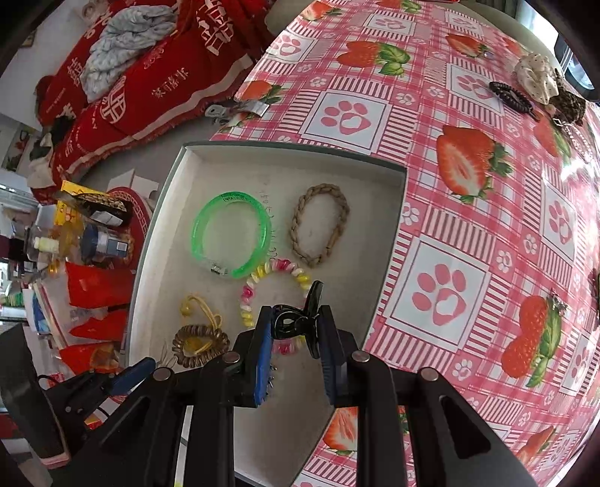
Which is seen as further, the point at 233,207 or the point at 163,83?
the point at 163,83

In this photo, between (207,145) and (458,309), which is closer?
(458,309)

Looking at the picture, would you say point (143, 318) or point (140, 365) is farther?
point (143, 318)

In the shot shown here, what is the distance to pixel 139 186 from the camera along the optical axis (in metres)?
0.911

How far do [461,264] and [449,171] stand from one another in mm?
79

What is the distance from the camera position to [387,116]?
0.175 metres

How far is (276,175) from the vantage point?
0.192 meters

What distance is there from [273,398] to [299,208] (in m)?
0.159

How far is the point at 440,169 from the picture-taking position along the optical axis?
156 mm

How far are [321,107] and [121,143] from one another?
142.6 centimetres

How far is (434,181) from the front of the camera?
15.7 centimetres

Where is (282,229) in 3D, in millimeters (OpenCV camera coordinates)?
(-9, -21, 183)

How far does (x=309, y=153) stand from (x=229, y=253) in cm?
10.6

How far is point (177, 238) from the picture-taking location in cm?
22.1

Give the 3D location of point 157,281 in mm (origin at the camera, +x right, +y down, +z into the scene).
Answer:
(-147, 27, 217)

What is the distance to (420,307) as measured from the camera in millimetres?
150

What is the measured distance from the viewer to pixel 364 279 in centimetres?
16.0
